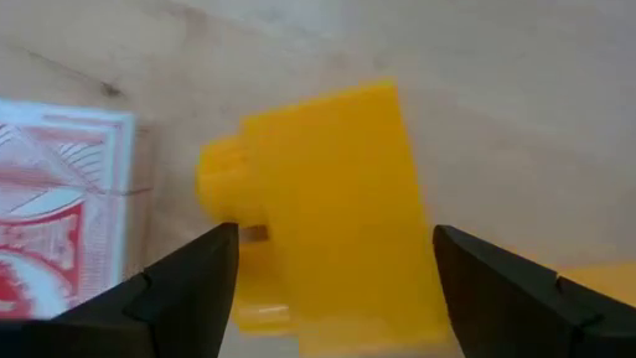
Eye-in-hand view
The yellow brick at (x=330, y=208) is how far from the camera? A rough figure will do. 0.10 meters
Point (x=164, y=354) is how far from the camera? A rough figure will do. 0.06 meters
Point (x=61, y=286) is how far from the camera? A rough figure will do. 0.11 meters
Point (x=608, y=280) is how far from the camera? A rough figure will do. 0.13 meters
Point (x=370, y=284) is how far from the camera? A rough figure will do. 0.10 meters
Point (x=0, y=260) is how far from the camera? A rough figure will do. 0.11 meters
